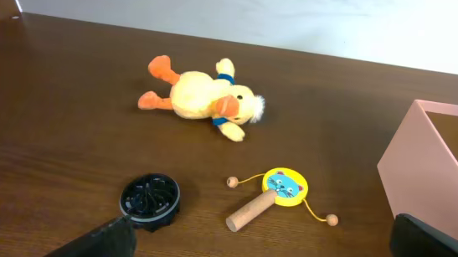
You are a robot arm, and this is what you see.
[INFO] gripper tip distance to the yellow plush duck near <205, 98> (millimeters): 264
[INFO] the wooden handle near <245, 213> lateral side relative to the gripper: left
[INFO] approach-axis distance from fingertips to the wooden handle near <245, 213> (millimeters): 122
